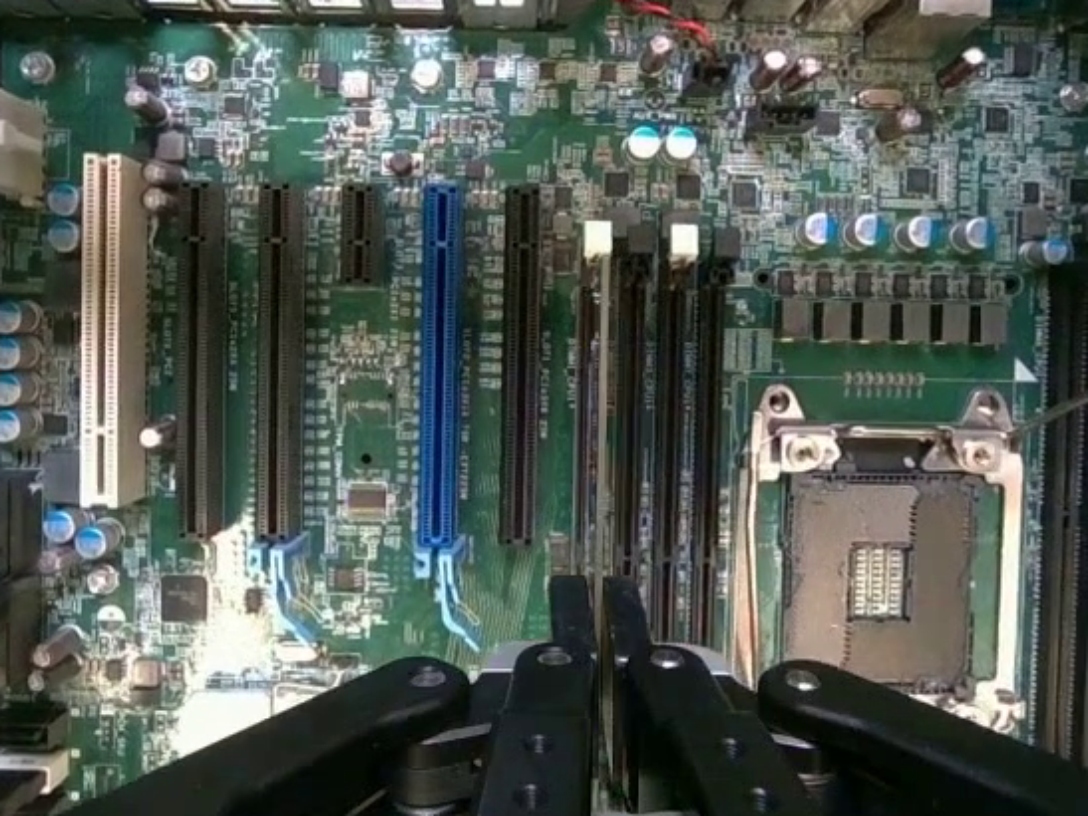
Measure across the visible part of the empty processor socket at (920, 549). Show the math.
True span ≈ 7.3 cm
Endpoints: (749, 548), (1020, 551)
Span in the image = √((1020 - 749)² + (551 - 548)²) = 271 px
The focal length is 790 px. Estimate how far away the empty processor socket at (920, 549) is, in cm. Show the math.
Depth = focal length × true span / span in the image = 790 × 7.3 / 271 = 21.3 cm
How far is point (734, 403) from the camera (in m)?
0.205
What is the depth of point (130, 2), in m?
0.192
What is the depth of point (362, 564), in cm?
20.5
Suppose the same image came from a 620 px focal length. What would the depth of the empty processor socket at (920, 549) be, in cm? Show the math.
Depth = focal length × true span / span in the image = 620 × 7.3 / 271 = 16.7 cm
